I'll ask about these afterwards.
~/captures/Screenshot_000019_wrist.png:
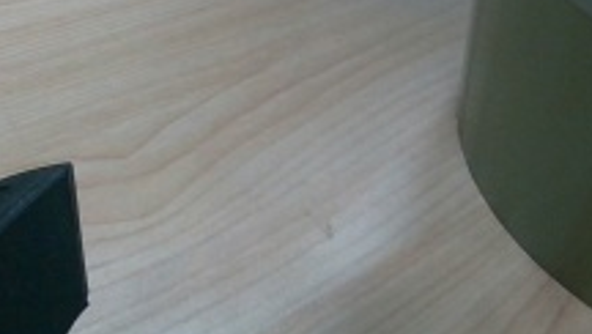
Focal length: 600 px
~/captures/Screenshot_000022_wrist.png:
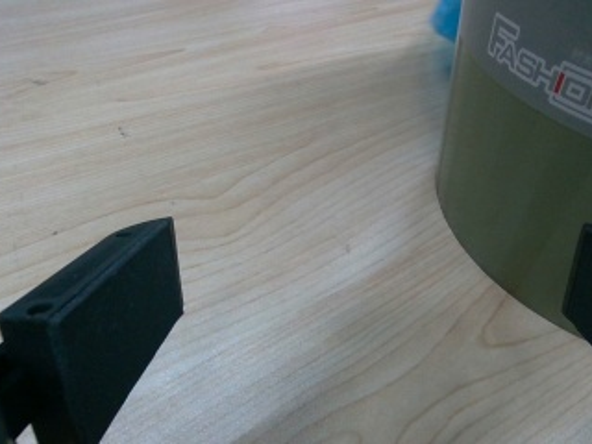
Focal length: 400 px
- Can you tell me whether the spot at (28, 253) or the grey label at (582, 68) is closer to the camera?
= grey label at (582, 68)
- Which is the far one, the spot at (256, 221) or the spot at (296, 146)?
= spot at (296, 146)
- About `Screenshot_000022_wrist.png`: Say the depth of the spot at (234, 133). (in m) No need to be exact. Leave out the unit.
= 0.22
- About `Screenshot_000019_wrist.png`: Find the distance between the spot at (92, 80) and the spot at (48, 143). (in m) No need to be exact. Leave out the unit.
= 0.03
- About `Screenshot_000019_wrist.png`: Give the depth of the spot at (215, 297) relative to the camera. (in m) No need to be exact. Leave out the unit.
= 0.15
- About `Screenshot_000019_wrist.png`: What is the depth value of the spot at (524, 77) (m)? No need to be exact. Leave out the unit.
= 0.13
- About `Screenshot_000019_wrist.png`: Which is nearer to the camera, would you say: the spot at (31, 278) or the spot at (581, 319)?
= spot at (31, 278)
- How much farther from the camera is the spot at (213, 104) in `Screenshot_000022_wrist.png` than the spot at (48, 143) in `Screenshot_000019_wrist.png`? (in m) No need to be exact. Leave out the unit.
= 0.06
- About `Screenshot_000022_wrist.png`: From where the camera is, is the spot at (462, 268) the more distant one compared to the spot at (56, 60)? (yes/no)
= no
